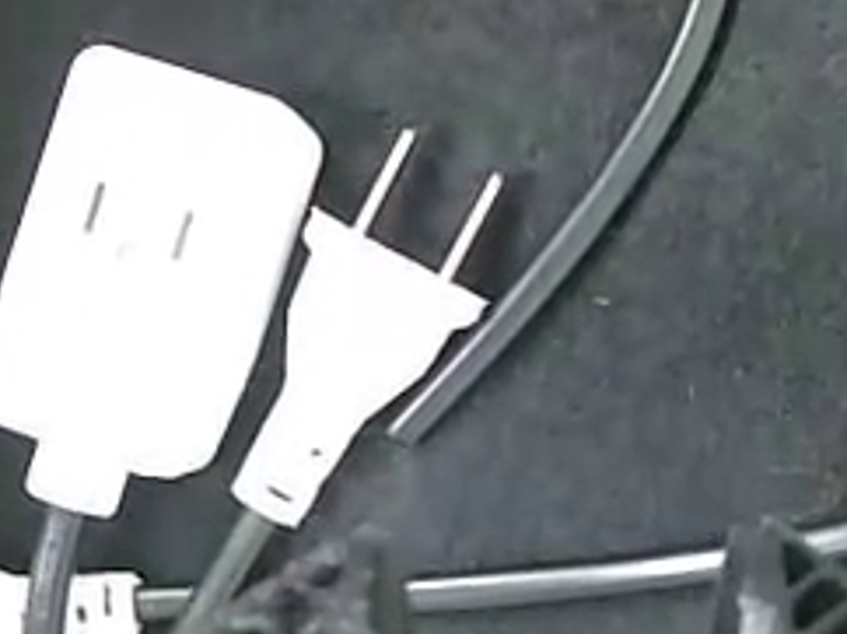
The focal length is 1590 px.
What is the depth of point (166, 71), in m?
0.20
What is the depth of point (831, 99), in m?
0.20
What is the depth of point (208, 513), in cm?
20.9
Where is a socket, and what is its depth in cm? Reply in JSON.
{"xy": [134, 253], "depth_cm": 19.5}
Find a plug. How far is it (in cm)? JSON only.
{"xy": [355, 334], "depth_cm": 19.9}
